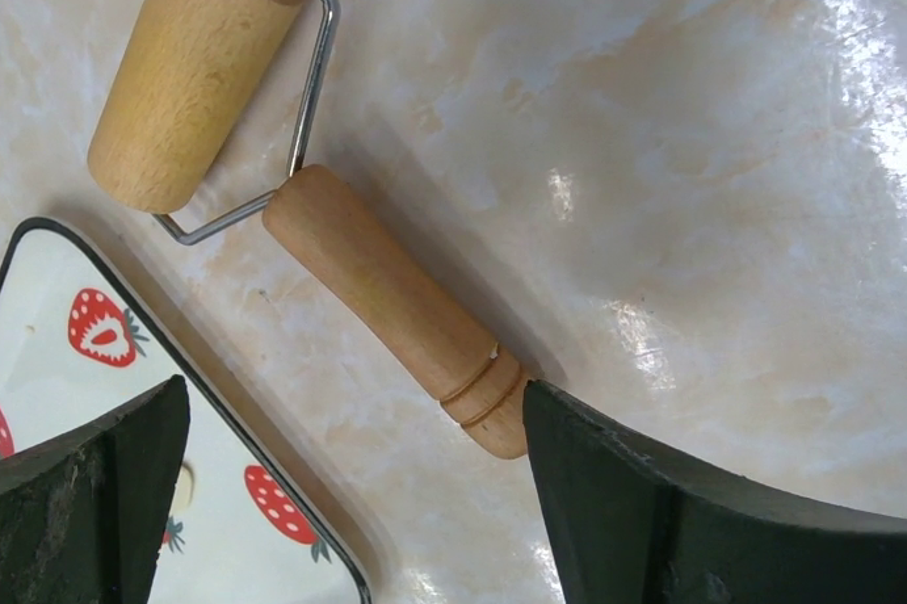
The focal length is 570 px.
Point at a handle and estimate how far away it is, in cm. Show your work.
Pixel: (319, 219)
Endpoints: (382, 340), (438, 285)
Span in the image = sqrt((438 - 382)**2 + (340 - 285)**2) = 78 px
Real span ~ 2.5 cm
Depth = focal length * real span / span in the image = 570 * 2.5 / 78 = 18.3 cm
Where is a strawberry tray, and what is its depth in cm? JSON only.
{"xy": [71, 351], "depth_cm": 33.1}
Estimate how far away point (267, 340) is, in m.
0.255
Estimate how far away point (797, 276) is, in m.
0.149
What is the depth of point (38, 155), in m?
0.279
